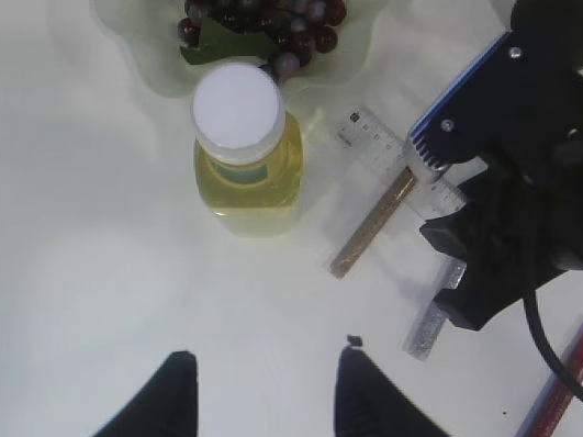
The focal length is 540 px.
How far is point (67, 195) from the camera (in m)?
0.44
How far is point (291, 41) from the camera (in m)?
0.40
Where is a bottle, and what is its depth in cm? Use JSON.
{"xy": [249, 159], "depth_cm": 23.9}
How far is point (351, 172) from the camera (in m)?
0.43
